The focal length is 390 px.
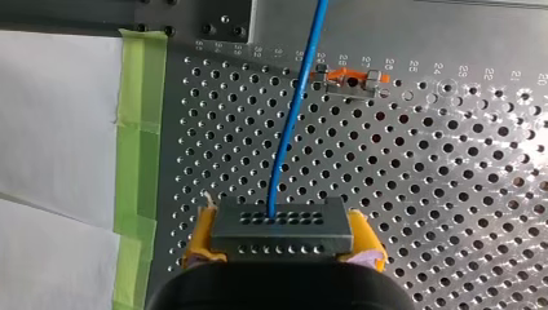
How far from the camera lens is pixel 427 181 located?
1.143 feet

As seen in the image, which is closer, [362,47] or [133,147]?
[362,47]

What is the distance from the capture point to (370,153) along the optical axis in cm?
35.5

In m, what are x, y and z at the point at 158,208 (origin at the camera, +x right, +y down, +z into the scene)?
(-0.126, 0.046, 0.417)

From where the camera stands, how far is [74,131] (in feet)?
1.414

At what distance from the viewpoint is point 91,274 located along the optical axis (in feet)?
1.496

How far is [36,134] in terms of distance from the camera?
1.463 ft

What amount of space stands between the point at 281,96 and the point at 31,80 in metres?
0.288

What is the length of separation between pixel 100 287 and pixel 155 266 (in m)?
0.083

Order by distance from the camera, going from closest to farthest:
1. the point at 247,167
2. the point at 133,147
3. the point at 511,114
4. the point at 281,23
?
the point at 511,114, the point at 281,23, the point at 247,167, the point at 133,147

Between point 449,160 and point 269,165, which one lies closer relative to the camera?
point 449,160

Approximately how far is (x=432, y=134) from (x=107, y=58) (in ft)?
1.082

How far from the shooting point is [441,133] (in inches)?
13.33

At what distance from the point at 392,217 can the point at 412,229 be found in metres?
0.021

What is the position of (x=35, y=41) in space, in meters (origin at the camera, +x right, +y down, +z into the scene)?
(-0.263, -0.136, 0.428)

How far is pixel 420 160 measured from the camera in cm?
34.5

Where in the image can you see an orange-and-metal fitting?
(349, 79)

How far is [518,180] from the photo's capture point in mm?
329
